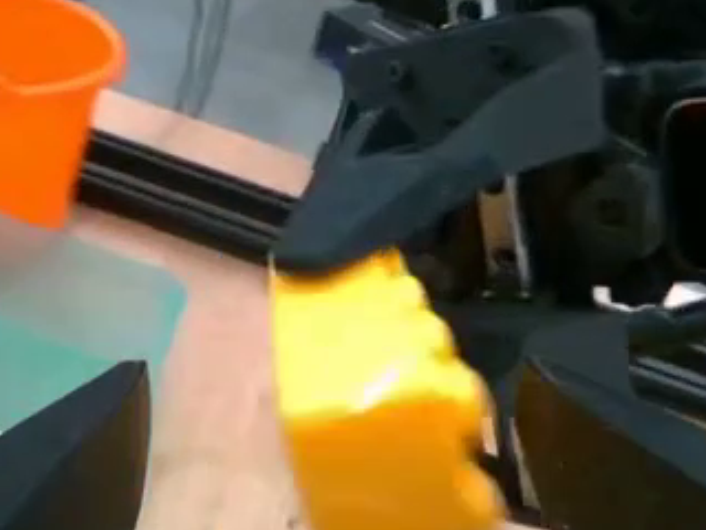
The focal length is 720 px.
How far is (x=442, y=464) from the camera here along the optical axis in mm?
86

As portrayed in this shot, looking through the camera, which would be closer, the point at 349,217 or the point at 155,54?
the point at 349,217

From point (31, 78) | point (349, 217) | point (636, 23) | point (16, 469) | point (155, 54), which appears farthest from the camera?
point (155, 54)

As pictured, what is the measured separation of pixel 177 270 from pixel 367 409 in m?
0.392

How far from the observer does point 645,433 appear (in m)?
0.082

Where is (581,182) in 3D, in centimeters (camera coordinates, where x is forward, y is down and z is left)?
(17.5, -1.9, -5.3)

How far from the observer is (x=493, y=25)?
0.507 feet

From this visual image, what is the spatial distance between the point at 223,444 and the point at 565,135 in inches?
10.47

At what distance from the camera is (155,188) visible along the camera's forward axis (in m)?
0.497

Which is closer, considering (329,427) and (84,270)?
(329,427)

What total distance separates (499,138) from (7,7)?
37.2 cm

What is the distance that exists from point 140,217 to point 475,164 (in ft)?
1.259

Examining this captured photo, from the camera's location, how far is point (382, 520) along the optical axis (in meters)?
0.086

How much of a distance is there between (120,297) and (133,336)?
2.5 centimetres

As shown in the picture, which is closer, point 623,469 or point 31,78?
point 623,469

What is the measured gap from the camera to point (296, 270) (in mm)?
116

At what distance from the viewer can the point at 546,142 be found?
14.9 cm

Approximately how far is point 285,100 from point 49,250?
249.6 centimetres

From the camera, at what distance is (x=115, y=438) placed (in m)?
0.085

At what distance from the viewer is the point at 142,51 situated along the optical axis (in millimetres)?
2566

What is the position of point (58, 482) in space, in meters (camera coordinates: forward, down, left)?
(0.068, 0.022, 0.029)

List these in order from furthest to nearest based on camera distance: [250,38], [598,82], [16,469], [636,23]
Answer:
[250,38] > [636,23] > [598,82] > [16,469]

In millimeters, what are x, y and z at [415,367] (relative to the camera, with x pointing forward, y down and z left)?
(90, 13, -7)
